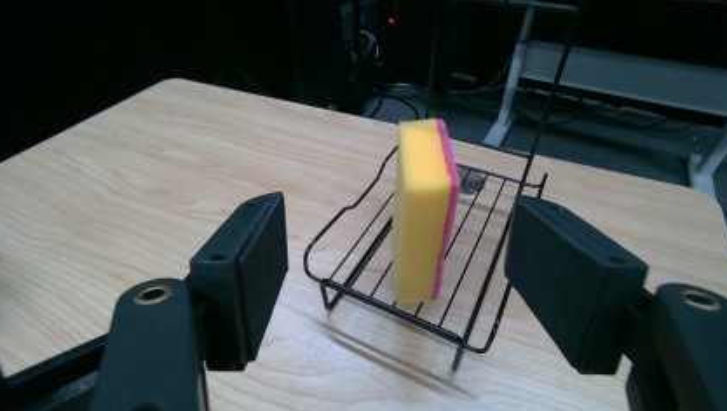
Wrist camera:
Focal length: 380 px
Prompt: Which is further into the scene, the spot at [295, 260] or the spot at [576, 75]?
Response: The spot at [576, 75].

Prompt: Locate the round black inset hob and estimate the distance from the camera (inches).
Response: I'd need a view that shows the round black inset hob, and this one doesn't.

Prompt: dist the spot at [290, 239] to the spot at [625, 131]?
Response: Roughly 73.4 inches.

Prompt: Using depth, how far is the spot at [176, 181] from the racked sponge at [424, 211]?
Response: Roughly 13.6 inches.

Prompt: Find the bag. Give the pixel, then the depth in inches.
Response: I can't tell, because I don't see any bag.

